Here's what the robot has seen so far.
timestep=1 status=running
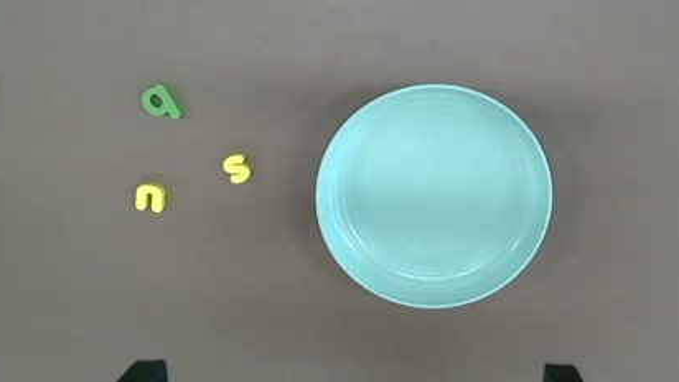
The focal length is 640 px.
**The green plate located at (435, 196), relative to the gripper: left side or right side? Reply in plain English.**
right

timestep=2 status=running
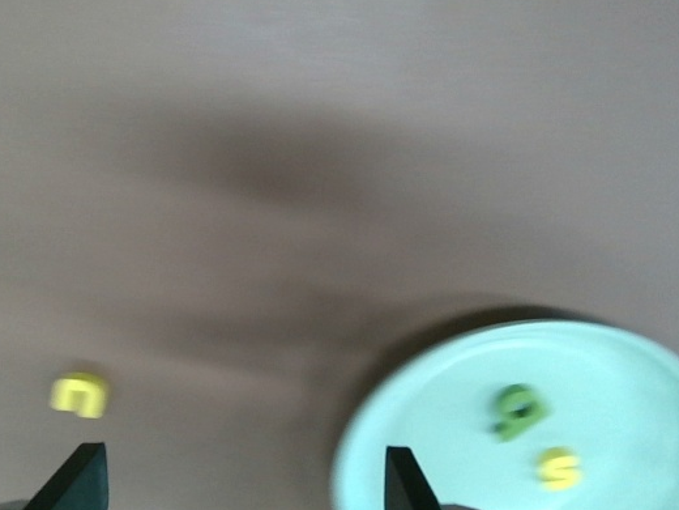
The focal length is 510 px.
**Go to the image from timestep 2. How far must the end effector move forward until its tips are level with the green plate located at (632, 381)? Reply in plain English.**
10.0 cm.

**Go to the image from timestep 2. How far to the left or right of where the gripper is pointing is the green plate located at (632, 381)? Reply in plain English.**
Looks like 19.7 cm to the right.

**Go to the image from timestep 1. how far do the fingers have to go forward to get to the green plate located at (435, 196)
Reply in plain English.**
39.4 cm more.

